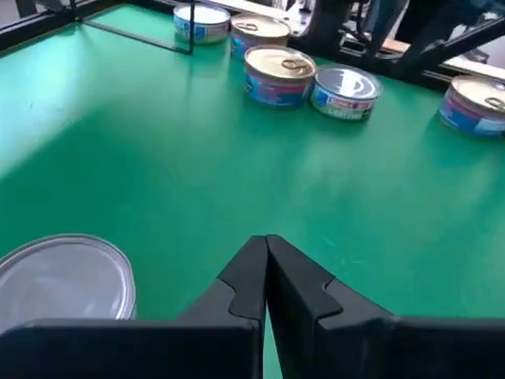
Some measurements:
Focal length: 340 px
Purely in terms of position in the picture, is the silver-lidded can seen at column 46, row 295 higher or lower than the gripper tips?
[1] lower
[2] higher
1
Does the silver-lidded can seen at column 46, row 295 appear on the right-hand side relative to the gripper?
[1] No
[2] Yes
1
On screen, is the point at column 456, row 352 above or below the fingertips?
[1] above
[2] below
2
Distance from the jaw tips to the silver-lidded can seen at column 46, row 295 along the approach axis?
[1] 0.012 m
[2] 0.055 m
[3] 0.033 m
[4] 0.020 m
2
